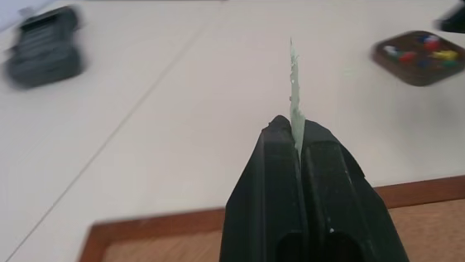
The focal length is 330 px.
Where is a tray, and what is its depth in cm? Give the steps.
Location: (383, 55)
Edges: (383, 40), (453, 74)
Span in pixels = √((453 - 383)² + (74 - 40)²) = 78 px
Real span ≈ 8.9 cm
Depth = focal length · real span / span in pixels = 330 · 8.9 / 78 = 37.7 cm
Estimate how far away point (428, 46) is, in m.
0.38
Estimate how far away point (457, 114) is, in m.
0.31
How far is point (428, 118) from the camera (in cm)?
31.0
